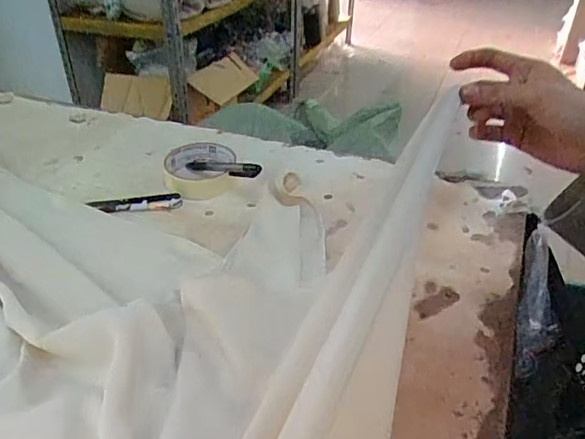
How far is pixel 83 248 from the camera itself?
468 mm

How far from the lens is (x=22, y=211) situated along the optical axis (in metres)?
0.51

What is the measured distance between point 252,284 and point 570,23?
2.50m

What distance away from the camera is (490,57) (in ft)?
1.36

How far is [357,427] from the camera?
0.24 metres

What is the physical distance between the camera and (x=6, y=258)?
43.8 centimetres

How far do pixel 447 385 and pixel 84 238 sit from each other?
351mm

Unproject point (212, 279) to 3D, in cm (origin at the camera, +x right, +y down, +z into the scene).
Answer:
(-6.6, 4.9, 40.7)

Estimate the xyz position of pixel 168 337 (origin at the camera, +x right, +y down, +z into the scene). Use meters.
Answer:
(-0.089, 0.085, 0.357)

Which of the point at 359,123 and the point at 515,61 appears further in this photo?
the point at 359,123

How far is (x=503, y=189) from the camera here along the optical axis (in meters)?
0.54

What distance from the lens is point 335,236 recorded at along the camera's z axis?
0.48m

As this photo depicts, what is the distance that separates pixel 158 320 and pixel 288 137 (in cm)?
76.8

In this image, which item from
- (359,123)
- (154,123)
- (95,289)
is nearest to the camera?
(95,289)

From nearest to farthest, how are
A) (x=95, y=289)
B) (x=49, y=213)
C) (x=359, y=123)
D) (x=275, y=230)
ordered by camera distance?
(x=95, y=289) → (x=275, y=230) → (x=49, y=213) → (x=359, y=123)

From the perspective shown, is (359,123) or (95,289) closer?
(95,289)

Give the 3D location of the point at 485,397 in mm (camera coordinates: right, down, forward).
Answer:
(129, 120, 346)

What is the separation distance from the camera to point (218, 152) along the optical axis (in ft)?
1.92

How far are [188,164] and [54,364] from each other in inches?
12.04

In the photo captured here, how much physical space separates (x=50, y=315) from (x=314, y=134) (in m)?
0.82

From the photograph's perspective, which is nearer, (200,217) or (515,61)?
(515,61)

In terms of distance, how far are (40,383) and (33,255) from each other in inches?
6.50

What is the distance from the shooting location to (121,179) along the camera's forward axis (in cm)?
59.2
